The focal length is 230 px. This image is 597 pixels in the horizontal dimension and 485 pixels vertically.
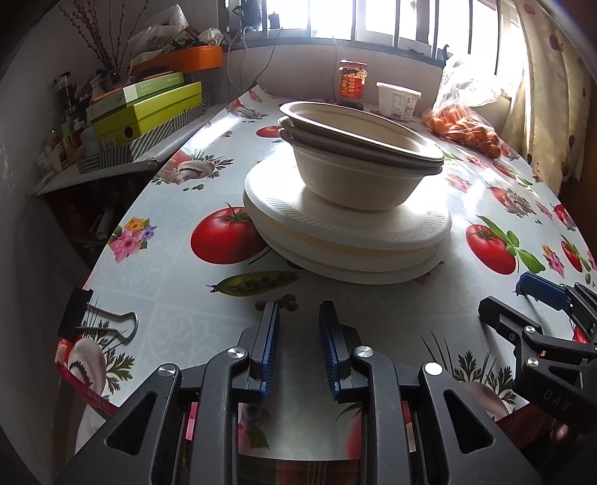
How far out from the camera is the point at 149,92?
0.336m

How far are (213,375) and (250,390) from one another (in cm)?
1.3

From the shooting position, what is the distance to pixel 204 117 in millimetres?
501

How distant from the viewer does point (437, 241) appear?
12.9 centimetres

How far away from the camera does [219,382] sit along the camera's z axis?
0.062m

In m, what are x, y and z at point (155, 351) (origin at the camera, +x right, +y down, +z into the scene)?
(-0.085, 0.061, 0.110)

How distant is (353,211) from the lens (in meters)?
0.159

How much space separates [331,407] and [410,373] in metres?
0.047

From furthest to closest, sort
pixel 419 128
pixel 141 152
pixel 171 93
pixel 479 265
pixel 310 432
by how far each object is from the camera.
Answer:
pixel 419 128 → pixel 171 93 → pixel 141 152 → pixel 479 265 → pixel 310 432

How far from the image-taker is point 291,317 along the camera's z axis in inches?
5.09

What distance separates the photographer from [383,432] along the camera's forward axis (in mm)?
42

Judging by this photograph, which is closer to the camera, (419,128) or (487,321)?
(487,321)

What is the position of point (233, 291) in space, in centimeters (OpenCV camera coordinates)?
(-4.0, 2.7, 14.1)

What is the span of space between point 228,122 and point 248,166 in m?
0.198

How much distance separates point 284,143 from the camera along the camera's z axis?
1.015 ft

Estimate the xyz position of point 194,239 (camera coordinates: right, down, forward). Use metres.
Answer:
(-0.084, -0.009, 0.175)

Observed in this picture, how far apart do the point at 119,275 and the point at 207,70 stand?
67.0 cm

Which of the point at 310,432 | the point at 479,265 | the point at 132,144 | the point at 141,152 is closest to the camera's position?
the point at 310,432

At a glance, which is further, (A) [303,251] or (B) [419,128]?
(B) [419,128]

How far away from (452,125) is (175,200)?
0.586 m

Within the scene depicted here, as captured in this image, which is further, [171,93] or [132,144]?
[171,93]

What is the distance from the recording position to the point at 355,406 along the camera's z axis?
9.2 cm

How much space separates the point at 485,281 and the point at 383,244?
0.111m
